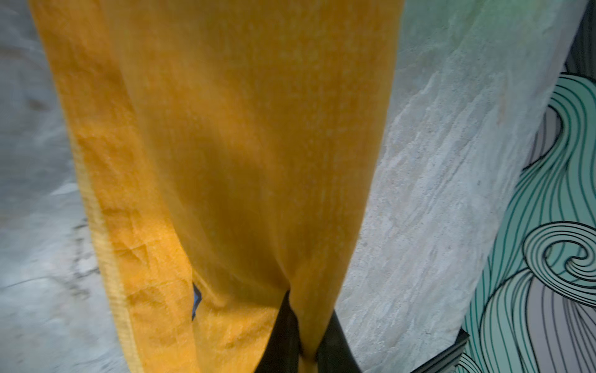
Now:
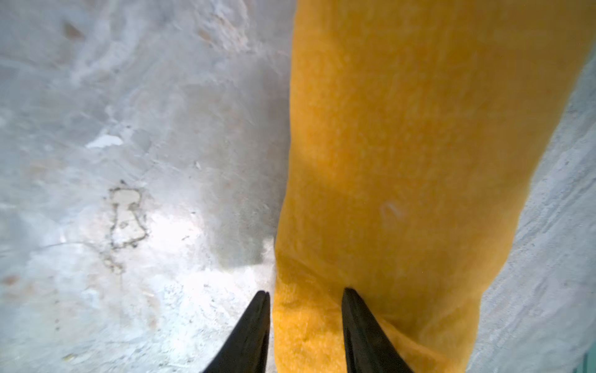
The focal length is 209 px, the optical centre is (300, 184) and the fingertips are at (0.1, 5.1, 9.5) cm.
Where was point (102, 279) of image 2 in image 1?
[67, 306]
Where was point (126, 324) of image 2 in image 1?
[93, 344]
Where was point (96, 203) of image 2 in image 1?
[60, 240]
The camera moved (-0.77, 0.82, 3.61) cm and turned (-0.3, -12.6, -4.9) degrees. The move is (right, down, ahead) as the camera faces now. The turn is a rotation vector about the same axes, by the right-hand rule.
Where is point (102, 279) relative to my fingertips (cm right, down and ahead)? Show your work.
Match in image 1: (67, 306)
Lens distortion: small
Corrected for the turn = (67, 306) rotated by (0.3, 12.6, 4.9) degrees = (144, 268)
Parallax in x = 144 - 102 = 42 px
Pixels from centre = 144 - 300 = -156 px
Depth = (focal length × move right - pixels from centre × move ahead) / parallax = (209 × (-0.77) - (-156) × 3.61) / 42 = (-160.93 - (-563.16)) / 42 = 402.23 / 42 = 9.6 cm
Right of the camera ≈ -9.1 cm
Down from the camera ≈ 4.0 cm
From the fingertips = (right, down, depth) - fingertips = (-9.1, 4.0, 9.6) - (0.1, 5.1, 9.5) = (-9.2, -1.1, 0.1) cm
Between the fingers? no
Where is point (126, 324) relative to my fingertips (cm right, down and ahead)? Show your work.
Match in image 1: (93, 344)
Lens distortion: small
Corrected for the turn = (93, 344) rotated by (0.3, 12.6, 4.9) degrees = (159, 303)
Parallax in x = 159 - 126 = 33 px
Pixels from centre = 159 - 300 = -141 px
Depth = (focal length × move right - pixels from centre × move ahead) / parallax = (209 × (-0.77) - (-141) × 3.61) / 33 = (-160.93 - (-509.01)) / 33 = 348.08 / 33 = 10.5 cm
Right of the camera ≈ -8.8 cm
Down from the camera ≈ 6.6 cm
From the fingertips = (right, down, depth) - fingertips = (-8.8, 6.6, 10.5) - (0.1, 5.1, 9.5) = (-8.9, 1.5, 1.0) cm
Between the fingers? no
